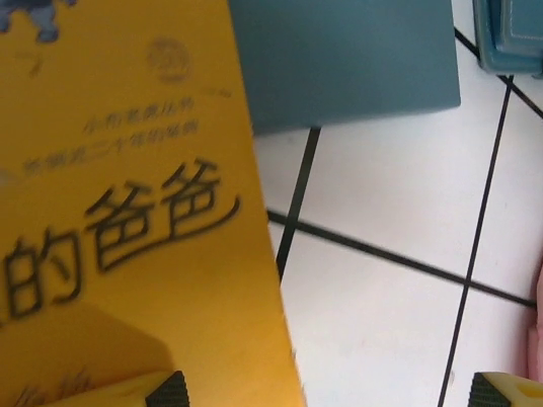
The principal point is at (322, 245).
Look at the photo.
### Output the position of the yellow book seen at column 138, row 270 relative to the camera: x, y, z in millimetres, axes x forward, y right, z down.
87, -40, 6

